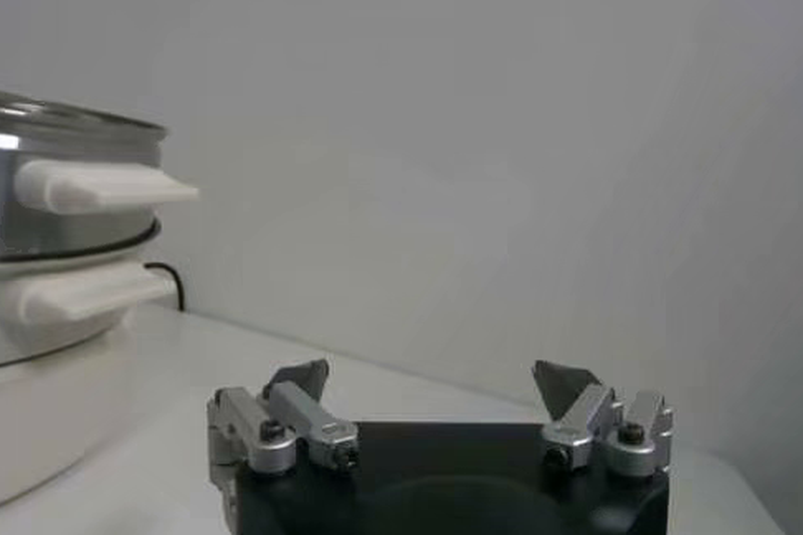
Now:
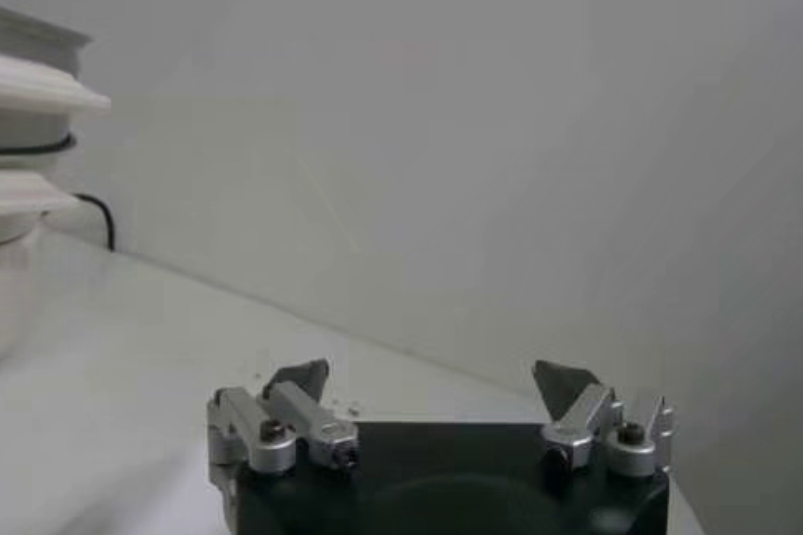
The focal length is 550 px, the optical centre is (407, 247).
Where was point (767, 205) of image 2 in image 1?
out of view
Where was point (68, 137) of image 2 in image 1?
[154, 222]
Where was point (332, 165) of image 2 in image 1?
[386, 215]
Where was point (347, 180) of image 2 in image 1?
[402, 228]
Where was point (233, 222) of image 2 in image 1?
[295, 276]
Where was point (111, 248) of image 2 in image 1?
[182, 309]
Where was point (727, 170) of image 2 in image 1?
[782, 188]
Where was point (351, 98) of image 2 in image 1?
[399, 149]
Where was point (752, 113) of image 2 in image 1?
[802, 129]
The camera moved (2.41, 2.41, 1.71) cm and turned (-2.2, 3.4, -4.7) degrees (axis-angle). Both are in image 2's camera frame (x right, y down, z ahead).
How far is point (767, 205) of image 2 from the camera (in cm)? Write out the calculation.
Same point in image 1: out of view, so can't triangulate
Estimated depth: about 49.6 cm
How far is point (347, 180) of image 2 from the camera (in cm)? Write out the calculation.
Same point in image 1: (402, 228)
Lens distortion: small
Without the rotation = (402, 228) rotated by (2.2, -3.4, 4.7) degrees = (372, 205)
Disparity in x = 372 - 347 = 25 px
Pixels from centre = 372 - 407 = -35 px
Depth = (focal length * move right - pixels from centre * move ahead) / disparity = (550 * 2.41 - (-35) * 1.71) / 25 = (1325.5 - (-59.85)) / 25 = 1385.35 / 25 = 55.4 cm
